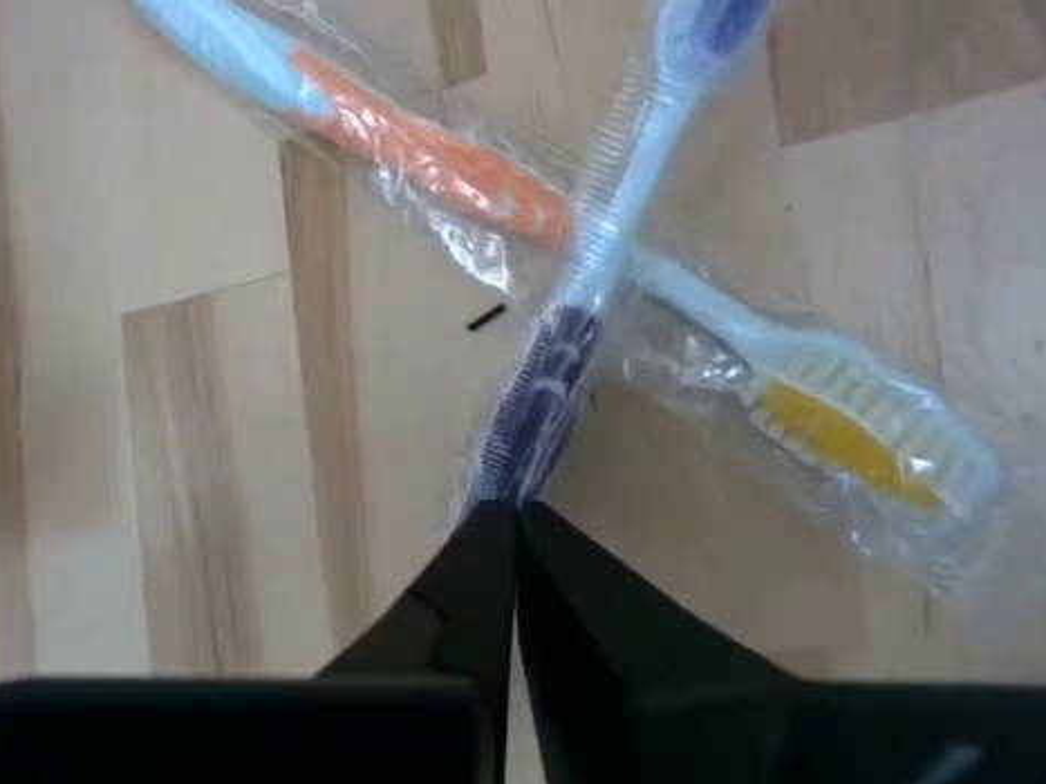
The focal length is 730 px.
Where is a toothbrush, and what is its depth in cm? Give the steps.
Location: (267, 66)
Opposite edges: (338, 144), (369, 90)
Size in pixels = sqrt((369 - 338)**2 + (144 - 90)**2) = 62 px
True size ~ 1.1 cm
Depth = focal length * true size / size in pixels = 730 * 1.1 / 62 = 13.0 cm
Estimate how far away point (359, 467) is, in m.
0.133
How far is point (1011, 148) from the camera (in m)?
0.097
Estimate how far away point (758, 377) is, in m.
0.106
